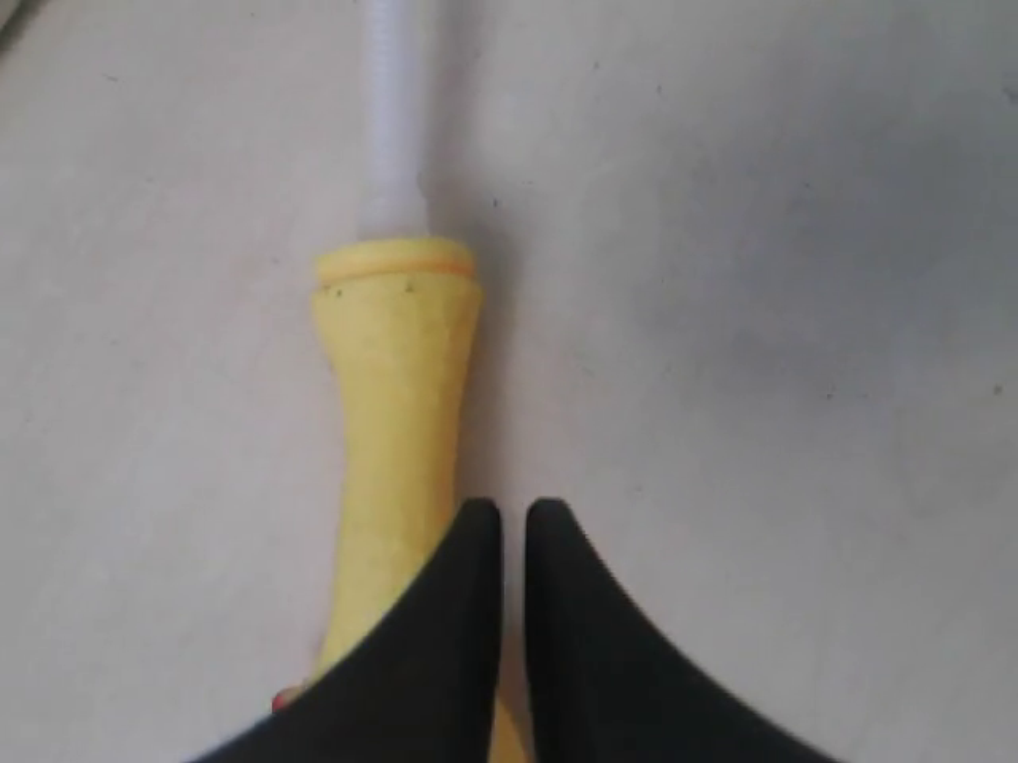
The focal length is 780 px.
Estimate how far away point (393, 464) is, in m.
0.169
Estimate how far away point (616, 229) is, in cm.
20.6
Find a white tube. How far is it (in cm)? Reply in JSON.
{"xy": [393, 213], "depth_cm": 21.2}
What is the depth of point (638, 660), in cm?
7.5
